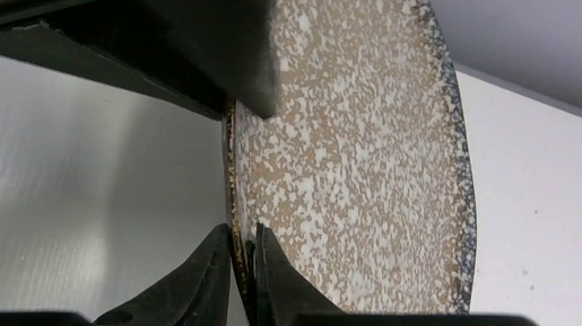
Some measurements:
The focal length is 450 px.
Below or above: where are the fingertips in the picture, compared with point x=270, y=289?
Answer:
Above
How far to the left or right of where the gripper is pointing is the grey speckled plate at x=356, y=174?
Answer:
Right: 2.0 inches
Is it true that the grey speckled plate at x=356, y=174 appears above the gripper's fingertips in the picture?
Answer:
Yes
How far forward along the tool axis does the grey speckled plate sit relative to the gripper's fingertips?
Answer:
2.4 inches
